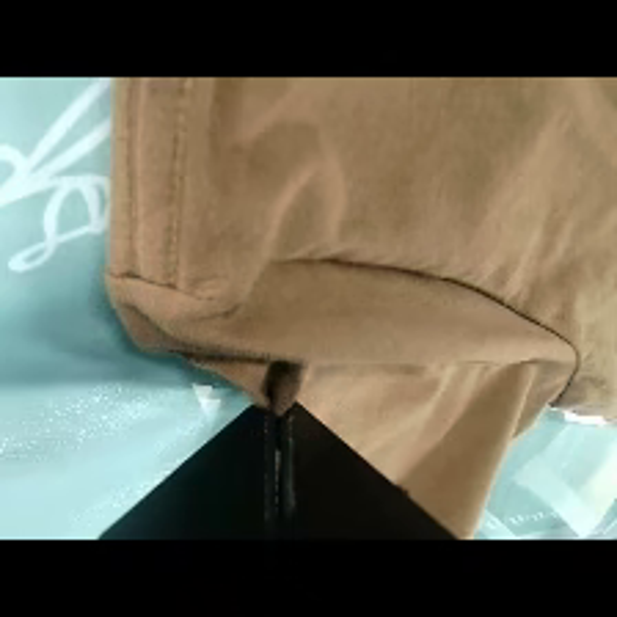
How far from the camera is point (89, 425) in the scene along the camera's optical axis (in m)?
0.14

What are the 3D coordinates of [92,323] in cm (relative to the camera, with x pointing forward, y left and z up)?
(12.8, 3.8, -0.1)

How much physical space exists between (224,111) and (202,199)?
0.02 metres

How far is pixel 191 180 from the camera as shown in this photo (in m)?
0.12

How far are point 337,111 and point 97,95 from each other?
0.161ft

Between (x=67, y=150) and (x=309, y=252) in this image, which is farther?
(x=309, y=252)

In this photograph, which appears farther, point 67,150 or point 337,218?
point 337,218

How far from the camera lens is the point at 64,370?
5.19 inches

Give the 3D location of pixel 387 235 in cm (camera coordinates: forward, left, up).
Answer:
(15.7, -2.4, 2.0)

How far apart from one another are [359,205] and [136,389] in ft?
0.21

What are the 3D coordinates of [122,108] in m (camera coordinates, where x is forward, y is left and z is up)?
(0.104, 0.026, 0.033)

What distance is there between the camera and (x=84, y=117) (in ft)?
0.34

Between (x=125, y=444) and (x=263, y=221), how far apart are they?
64mm

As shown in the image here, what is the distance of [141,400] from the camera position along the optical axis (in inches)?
5.85

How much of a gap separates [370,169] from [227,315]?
4.5 centimetres

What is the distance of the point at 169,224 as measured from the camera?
0.390 feet

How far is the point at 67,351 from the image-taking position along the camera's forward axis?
12.9 centimetres

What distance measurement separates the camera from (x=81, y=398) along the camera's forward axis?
0.14m

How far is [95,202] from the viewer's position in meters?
0.11
